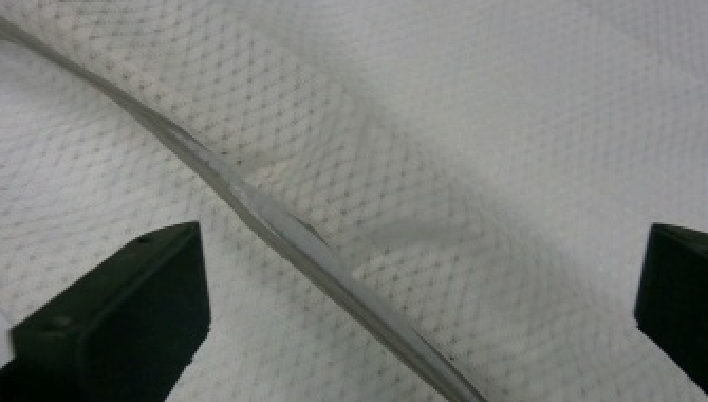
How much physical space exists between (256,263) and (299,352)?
0.119 ft

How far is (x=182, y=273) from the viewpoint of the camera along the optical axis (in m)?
0.08

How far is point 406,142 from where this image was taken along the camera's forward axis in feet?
0.63

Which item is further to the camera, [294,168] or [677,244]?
[294,168]

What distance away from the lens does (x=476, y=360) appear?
0.541 ft

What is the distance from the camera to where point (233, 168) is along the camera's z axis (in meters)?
0.18

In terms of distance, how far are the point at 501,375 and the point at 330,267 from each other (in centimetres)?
7.4

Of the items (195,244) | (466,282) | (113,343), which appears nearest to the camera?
(113,343)

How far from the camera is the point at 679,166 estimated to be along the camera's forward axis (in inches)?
8.00

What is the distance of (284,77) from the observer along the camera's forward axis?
0.20 meters

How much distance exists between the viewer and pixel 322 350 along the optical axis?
16.6 cm

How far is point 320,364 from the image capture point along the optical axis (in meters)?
0.17

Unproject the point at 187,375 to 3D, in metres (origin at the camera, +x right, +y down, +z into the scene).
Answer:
(-0.059, 0.062, 0.165)

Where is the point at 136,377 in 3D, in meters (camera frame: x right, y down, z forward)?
(-0.033, 0.027, 0.070)

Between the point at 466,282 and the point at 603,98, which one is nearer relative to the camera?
the point at 466,282

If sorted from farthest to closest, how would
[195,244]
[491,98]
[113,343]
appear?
[491,98]
[195,244]
[113,343]

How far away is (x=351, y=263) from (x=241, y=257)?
41 mm

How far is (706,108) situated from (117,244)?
10.76 inches

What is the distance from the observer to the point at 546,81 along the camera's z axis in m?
0.22

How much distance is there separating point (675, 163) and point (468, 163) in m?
0.10

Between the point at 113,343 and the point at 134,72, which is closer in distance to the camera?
the point at 113,343

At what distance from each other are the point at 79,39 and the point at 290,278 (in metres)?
0.13

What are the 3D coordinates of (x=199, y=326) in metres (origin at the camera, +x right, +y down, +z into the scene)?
(-0.030, 0.024, 0.090)
